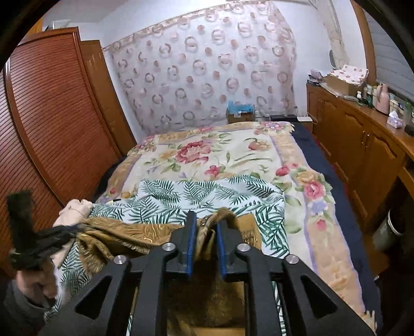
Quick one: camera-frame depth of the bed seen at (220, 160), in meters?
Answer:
I'd say 0.936 meters.
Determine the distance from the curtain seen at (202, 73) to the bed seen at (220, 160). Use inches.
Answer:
I'd say 50.3 inches.
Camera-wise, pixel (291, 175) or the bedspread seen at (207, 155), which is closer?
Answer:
pixel (291, 175)
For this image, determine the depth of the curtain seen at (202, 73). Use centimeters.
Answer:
Approximately 158.2 centimeters.
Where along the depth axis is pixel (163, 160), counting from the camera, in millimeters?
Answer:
1098 millimeters or so.
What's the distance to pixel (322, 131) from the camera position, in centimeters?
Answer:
That's 135.9 centimeters.
